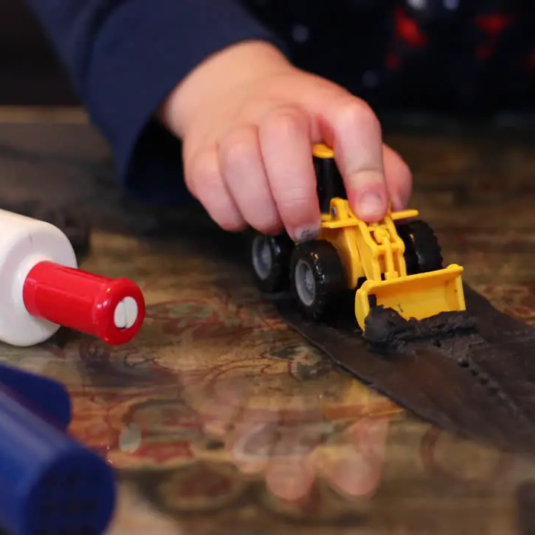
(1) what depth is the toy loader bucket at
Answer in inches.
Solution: 16.0
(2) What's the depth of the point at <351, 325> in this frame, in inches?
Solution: 16.1
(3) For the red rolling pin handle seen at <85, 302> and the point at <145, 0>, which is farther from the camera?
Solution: point at <145, 0>
